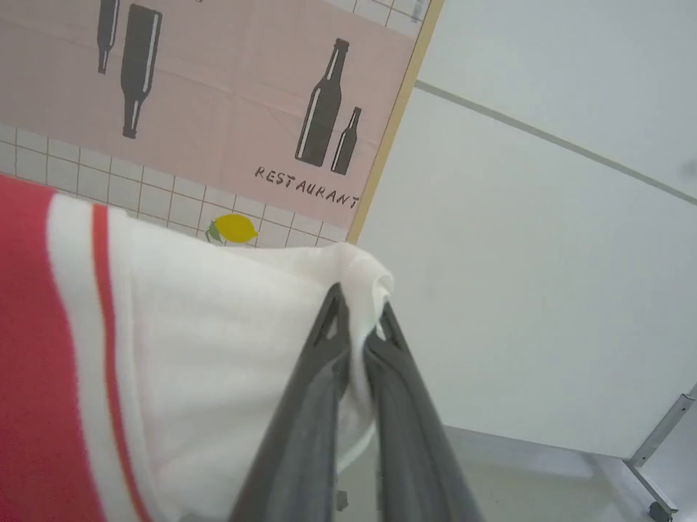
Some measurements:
distance from camera to the white wall near (x=568, y=217)?
Answer:
82.6 cm
What depth does the camera see the spot at (x=633, y=169) at?
Answer:
78.7 cm
how far the white wall near (x=568, y=217) from the spot at (x=567, y=363)
Answer:
42.5 cm
